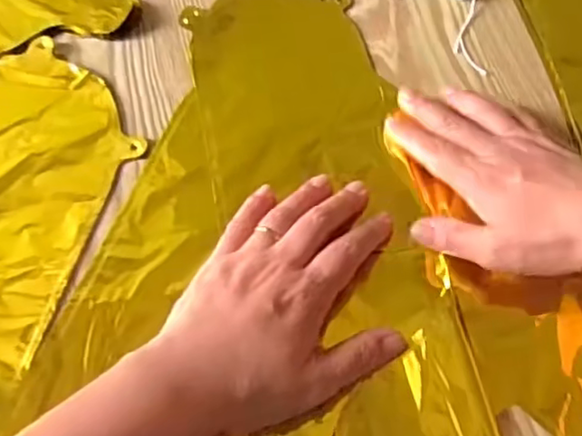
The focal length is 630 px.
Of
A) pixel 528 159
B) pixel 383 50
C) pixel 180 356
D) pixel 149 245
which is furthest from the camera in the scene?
pixel 383 50

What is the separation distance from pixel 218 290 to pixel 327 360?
0.067 m

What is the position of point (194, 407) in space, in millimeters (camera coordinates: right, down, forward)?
(-42, 86, 302)

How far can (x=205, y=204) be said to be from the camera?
40.0 cm

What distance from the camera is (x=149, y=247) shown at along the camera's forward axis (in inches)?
15.45

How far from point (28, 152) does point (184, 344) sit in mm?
192

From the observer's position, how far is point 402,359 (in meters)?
0.342

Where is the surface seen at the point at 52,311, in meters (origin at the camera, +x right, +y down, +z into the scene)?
(-0.129, 0.051, 0.377)

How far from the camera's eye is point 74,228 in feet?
1.310

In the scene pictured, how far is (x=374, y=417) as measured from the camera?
327 millimetres

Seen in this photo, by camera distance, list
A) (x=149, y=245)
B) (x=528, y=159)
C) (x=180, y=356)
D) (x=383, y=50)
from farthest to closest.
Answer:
(x=383, y=50) → (x=149, y=245) → (x=528, y=159) → (x=180, y=356)

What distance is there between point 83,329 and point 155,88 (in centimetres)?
17.0

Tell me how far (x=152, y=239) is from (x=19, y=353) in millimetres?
90

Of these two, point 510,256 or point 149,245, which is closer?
point 510,256

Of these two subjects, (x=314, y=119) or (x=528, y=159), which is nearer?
(x=528, y=159)

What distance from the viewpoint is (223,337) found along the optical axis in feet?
1.030

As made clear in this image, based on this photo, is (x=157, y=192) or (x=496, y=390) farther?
(x=157, y=192)

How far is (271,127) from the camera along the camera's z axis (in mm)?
422

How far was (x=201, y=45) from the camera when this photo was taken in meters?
0.456

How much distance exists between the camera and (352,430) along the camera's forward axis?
0.323m

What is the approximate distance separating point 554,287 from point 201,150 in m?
0.238

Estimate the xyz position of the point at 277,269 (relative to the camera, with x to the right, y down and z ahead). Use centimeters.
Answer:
(-0.5, 2.7, 33.9)

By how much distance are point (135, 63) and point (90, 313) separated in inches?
7.14
